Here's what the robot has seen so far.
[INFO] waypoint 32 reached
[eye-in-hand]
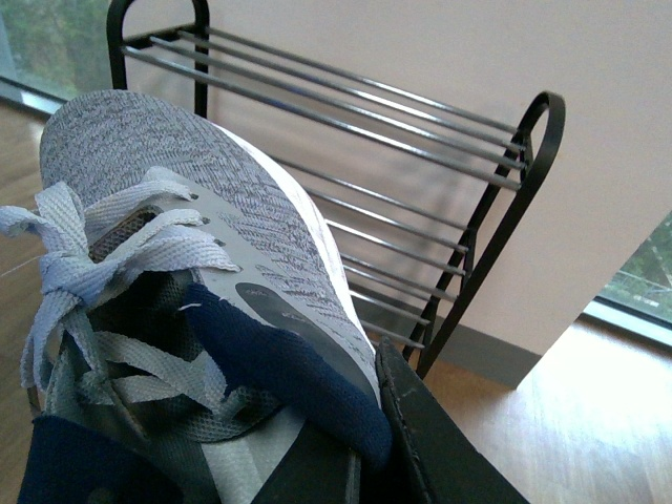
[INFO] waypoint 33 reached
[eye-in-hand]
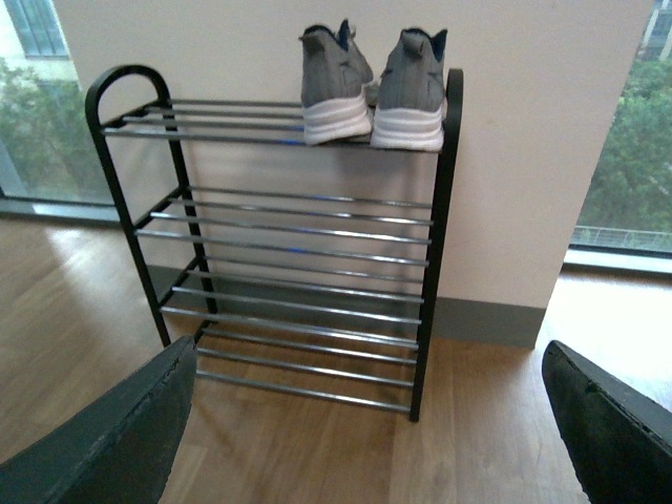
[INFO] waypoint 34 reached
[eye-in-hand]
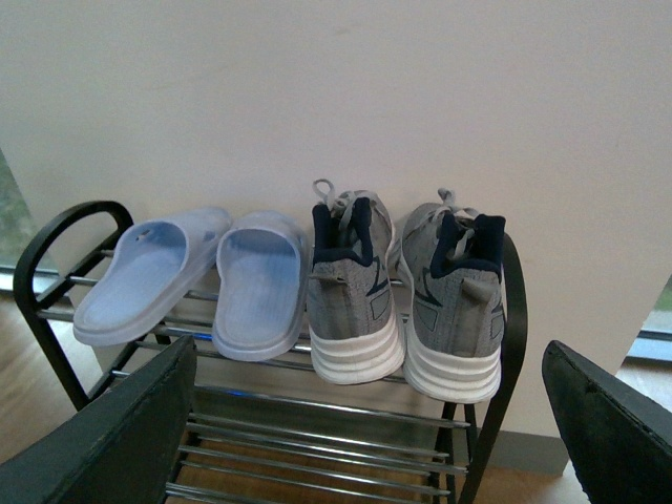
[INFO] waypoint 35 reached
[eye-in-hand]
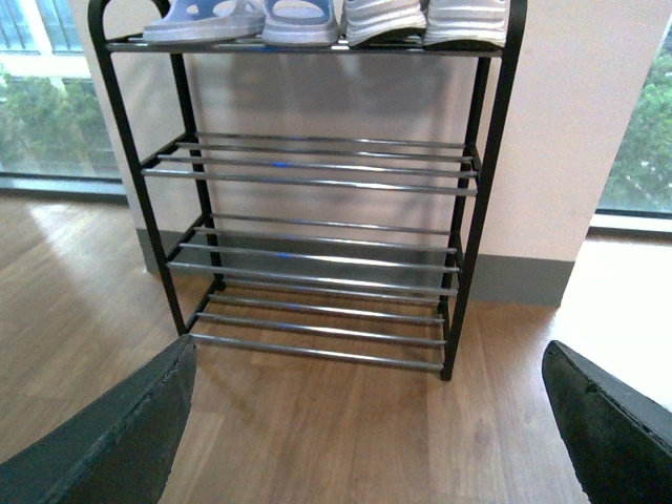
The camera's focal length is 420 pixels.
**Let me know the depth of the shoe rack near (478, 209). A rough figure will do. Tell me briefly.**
Maybe 21 inches.

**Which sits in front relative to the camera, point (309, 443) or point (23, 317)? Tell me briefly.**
point (309, 443)

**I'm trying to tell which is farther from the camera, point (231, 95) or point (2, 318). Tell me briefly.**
Farther: point (2, 318)

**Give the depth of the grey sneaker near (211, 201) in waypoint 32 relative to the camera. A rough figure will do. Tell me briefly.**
Roughly 5 inches.

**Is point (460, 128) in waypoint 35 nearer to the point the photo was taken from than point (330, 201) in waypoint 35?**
Yep.

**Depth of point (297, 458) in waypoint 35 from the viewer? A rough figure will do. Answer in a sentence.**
The camera is 24 inches from point (297, 458) in waypoint 35.

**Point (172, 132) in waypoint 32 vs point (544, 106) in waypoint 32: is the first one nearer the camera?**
Yep.

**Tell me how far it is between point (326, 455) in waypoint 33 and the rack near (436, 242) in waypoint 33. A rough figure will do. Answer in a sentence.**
It comes to 15 inches.

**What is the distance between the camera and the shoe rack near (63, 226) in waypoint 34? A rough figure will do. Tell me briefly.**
Around 17 inches.

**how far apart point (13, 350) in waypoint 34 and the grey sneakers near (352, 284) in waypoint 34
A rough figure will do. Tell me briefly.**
About 46 inches, straight-line.

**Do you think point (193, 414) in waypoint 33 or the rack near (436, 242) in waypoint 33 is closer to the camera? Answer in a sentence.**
I'd say the rack near (436, 242) in waypoint 33.

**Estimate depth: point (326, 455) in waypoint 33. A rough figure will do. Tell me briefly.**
Maybe 26 inches.

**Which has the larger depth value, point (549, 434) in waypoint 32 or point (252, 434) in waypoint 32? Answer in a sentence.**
That's point (549, 434) in waypoint 32.

